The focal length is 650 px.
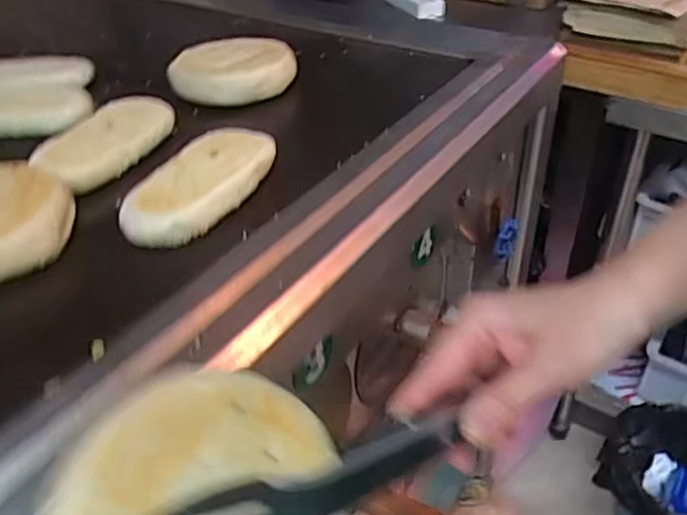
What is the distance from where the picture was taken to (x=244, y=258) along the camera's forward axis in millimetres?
451

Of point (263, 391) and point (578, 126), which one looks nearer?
point (263, 391)

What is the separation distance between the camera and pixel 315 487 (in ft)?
0.857

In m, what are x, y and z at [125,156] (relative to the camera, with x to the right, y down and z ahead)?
(-0.185, -0.086, 0.549)

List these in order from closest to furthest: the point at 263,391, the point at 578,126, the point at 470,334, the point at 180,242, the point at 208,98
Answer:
the point at 263,391
the point at 470,334
the point at 180,242
the point at 208,98
the point at 578,126

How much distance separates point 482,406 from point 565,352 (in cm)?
5.0

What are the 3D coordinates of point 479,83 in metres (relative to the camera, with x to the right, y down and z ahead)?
(0.139, -0.178, 0.665)

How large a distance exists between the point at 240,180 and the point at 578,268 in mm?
890

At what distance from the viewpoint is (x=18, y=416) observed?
1.138 feet

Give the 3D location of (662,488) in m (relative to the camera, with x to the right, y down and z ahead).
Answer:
(0.591, 0.429, 1.202)

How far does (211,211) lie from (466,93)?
311 mm

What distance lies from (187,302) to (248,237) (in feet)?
0.260

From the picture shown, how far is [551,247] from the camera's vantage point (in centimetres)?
126.5

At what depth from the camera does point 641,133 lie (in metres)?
0.932

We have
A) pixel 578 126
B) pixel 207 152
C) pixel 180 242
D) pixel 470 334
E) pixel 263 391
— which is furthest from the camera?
pixel 578 126

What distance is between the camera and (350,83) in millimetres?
709

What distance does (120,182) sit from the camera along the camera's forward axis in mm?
542

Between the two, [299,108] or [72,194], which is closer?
[72,194]

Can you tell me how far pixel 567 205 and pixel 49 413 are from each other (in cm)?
103.4

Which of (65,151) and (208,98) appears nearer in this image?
(65,151)

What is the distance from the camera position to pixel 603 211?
1.152m

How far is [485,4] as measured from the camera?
54.64 inches

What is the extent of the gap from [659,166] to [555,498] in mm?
694
